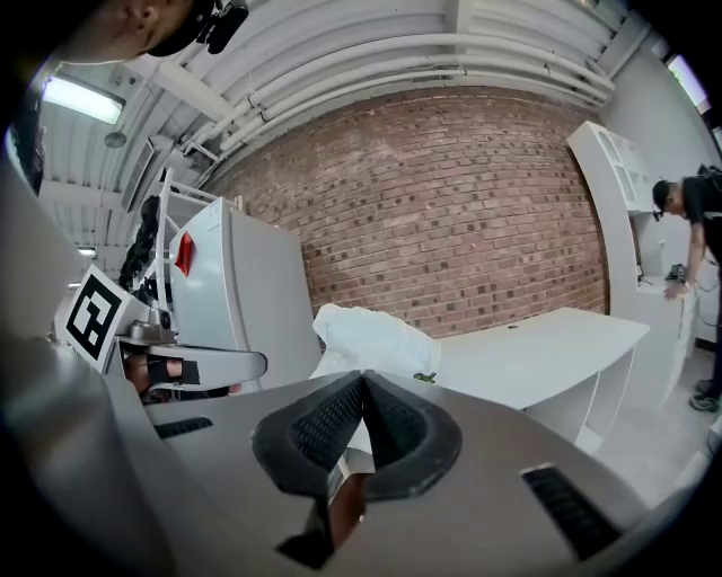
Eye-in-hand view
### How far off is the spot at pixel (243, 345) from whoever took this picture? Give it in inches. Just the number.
19.8

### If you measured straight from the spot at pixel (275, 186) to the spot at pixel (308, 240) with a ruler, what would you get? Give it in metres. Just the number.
0.574

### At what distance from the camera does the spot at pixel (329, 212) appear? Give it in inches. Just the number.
40.7

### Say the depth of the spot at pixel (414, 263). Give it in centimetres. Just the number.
93.3

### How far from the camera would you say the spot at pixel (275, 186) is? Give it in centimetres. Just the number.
112.9

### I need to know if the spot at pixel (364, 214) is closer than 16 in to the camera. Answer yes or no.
no

